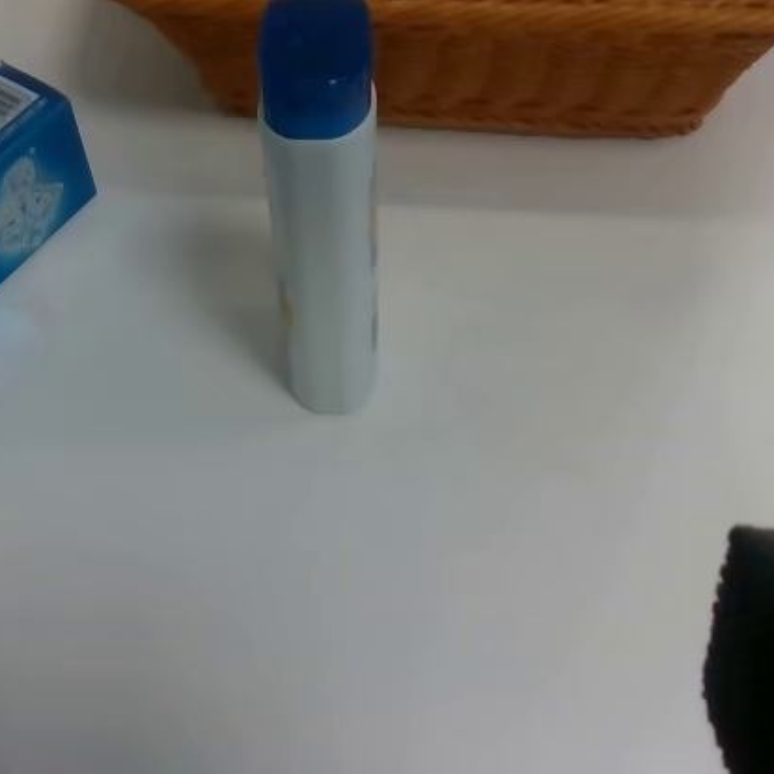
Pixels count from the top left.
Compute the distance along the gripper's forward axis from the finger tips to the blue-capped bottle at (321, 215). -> Approx. 22.1 centimeters.
